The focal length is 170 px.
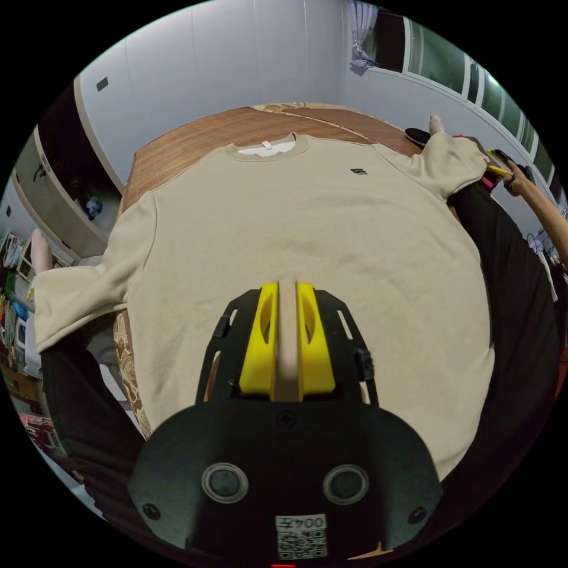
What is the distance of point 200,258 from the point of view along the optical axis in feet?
0.646

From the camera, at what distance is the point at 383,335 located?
16.1cm

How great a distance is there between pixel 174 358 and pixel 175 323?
40mm

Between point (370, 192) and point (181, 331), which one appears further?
point (370, 192)

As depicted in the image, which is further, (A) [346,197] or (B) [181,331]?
(A) [346,197]

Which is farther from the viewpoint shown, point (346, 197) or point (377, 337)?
point (346, 197)

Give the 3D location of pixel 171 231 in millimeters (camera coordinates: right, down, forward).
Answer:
(-178, -91, 215)

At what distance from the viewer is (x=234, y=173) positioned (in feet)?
0.920

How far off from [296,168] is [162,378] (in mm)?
407

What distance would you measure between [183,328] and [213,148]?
1.723ft

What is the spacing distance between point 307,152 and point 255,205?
243 millimetres

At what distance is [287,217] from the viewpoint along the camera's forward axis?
0.743ft

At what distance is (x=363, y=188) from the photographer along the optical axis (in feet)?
0.862

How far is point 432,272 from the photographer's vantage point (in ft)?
0.634

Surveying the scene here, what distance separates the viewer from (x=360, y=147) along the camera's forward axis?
351 mm

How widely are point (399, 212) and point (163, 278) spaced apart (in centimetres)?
38.8

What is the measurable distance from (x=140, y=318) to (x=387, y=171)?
0.553 metres

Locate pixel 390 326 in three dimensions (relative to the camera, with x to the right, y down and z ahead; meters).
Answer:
(0.117, 0.040, 0.164)

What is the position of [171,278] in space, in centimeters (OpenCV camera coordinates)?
(-14.5, -1.4, 18.3)

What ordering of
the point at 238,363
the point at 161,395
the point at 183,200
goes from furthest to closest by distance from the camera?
the point at 183,200
the point at 161,395
the point at 238,363

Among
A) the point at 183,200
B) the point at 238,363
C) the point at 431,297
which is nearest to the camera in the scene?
the point at 238,363

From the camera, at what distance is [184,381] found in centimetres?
13.8

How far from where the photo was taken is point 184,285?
181mm
